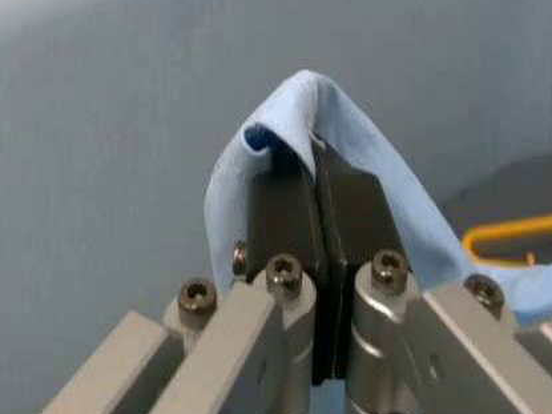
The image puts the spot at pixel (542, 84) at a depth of 668 millimeters.
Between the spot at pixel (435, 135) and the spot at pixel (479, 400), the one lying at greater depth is the spot at pixel (435, 135).
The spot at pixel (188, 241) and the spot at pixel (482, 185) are 431 millimeters apart.
